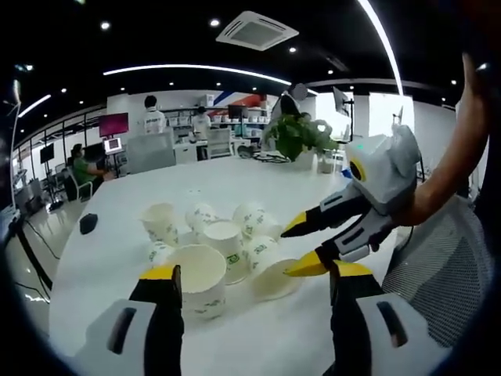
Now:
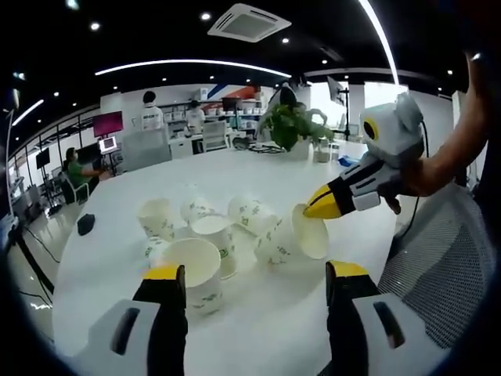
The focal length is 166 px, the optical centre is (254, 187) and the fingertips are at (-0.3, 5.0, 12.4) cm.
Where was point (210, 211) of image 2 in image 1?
[215, 218]
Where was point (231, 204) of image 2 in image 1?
[236, 212]
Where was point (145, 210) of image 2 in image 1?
[149, 214]
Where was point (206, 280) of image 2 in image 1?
[211, 286]
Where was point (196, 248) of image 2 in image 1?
[201, 255]
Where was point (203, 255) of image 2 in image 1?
[207, 262]
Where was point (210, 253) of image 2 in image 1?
[215, 261]
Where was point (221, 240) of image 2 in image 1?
[226, 248]
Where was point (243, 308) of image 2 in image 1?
[246, 314]
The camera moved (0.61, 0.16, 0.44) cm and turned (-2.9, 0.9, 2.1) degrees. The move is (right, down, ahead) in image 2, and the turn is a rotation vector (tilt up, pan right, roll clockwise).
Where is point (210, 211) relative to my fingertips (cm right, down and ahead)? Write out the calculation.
Match in image 1: (215, 218)
Lens distortion: small
Corrected for the turn = (215, 218) rotated by (2.9, -0.9, -2.1) degrees = (214, 211)
Shift in x = 214 − 210 = 4 px, too small to triangulate
Estimated depth ≈ 30.4 cm
Right of the camera ≈ -8.4 cm
Down from the camera ≈ 4.5 cm
Offset = (right, down, depth) − fingertips = (-8.4, 4.5, 30.4) − (-0.3, 5.0, 12.4) = (-8.1, -0.5, 18.0) cm
Between the fingers? no
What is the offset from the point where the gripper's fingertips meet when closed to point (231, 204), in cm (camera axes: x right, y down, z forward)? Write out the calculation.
Match in image 1: (236, 212)
Lens distortion: small
Corrected for the turn = (236, 212) rotated by (2.9, -0.9, -2.1) degrees = (234, 204)
Shift in x = 234 − 231 = 3 px, too small to triangulate
Estimated depth ≈ 32.3 cm
Right of the camera = (x − centre x) × depth / focal length = (231 − 254) × 32.3 / 166 = -4.5 cm
Down from the camera = (y − centre y) × depth / focal length = (204 − 187) × 32.3 / 166 = 3.3 cm
Offset = (right, down, depth) − fingertips = (-4.5, 3.3, 32.3) − (-0.3, 5.0, 12.4) = (-4.2, -1.7, 19.9) cm
Between the fingers? no
